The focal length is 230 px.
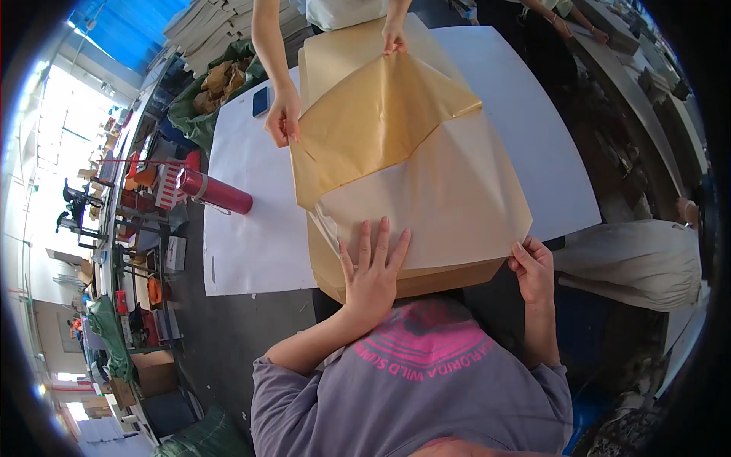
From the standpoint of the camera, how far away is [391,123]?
40.8 centimetres

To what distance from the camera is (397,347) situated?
0.277 meters

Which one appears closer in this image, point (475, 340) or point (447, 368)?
point (447, 368)

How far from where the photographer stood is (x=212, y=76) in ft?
3.296

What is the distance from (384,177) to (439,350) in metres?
0.292

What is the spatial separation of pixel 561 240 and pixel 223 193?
143.1 centimetres

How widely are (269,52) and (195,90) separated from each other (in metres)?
1.334

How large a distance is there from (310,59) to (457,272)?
74.6 cm

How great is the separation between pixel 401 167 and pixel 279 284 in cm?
41.8

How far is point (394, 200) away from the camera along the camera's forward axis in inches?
15.14

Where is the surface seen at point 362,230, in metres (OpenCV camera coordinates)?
(0.004, 0.005, 0.355)

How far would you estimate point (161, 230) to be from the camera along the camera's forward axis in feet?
5.750

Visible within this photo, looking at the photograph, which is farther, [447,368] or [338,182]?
[338,182]

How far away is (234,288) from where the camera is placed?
2.010 feet

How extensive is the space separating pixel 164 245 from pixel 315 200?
2.348m

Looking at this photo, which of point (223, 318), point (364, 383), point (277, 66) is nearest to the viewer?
point (364, 383)

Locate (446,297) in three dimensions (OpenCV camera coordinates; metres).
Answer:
(0.205, 0.169, 0.518)

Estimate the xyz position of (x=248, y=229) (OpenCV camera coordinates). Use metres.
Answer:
(-0.331, 0.009, 0.637)

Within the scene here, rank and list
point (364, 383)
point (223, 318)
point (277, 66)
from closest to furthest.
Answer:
point (364, 383) → point (277, 66) → point (223, 318)

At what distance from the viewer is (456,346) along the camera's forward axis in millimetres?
268

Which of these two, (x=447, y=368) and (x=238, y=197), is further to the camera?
(x=238, y=197)

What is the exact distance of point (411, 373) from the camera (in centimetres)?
23.8

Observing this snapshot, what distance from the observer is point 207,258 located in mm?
675
